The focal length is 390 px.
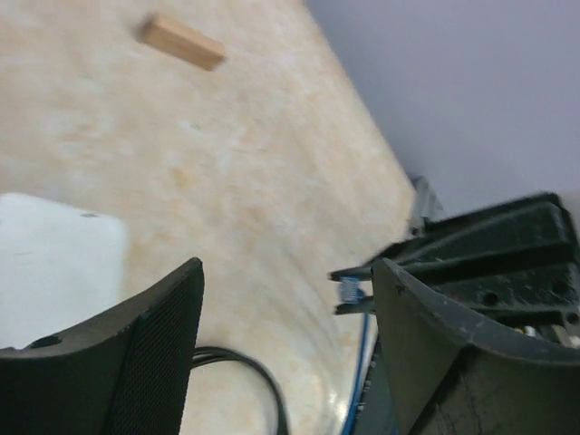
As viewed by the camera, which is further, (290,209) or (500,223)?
(290,209)

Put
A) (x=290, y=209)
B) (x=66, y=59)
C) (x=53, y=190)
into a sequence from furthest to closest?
(x=290, y=209), (x=66, y=59), (x=53, y=190)

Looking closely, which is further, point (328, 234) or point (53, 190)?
point (328, 234)

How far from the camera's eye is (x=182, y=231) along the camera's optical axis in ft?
0.969

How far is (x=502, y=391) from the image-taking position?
0.059 m

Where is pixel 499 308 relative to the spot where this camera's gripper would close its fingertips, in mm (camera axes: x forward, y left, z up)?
(52, -109, -28)

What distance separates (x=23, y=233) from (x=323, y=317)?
0.906 ft

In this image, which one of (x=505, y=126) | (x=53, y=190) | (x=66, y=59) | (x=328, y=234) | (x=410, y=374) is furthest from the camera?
(x=505, y=126)

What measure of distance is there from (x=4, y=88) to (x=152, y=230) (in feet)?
0.400

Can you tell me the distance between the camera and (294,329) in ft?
1.161

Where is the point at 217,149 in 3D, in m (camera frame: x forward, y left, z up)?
(0.353, 0.065, 0.062)

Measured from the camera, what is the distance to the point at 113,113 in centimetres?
28.2

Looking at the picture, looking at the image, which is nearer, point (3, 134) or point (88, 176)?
point (3, 134)

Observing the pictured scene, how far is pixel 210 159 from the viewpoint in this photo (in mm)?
342

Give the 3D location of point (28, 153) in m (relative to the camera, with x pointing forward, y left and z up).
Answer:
(0.229, 0.154, 0.038)

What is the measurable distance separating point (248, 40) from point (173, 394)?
1.403ft

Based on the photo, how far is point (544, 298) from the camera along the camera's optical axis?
0.644 ft

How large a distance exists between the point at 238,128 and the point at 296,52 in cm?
20.9

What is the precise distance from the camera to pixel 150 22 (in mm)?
313

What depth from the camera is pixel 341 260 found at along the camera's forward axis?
1.474 ft

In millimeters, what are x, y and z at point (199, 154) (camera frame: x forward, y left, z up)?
(334, 77, 54)

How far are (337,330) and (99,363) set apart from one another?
359 mm

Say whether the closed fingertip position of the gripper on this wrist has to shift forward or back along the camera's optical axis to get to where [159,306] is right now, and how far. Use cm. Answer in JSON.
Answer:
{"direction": "back", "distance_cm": 5.2}

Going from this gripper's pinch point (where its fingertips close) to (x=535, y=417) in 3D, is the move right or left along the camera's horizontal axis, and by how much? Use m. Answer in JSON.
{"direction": "right", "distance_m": 0.036}

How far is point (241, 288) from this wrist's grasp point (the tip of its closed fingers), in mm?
182

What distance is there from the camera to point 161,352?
3.84 inches

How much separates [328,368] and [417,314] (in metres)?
0.302
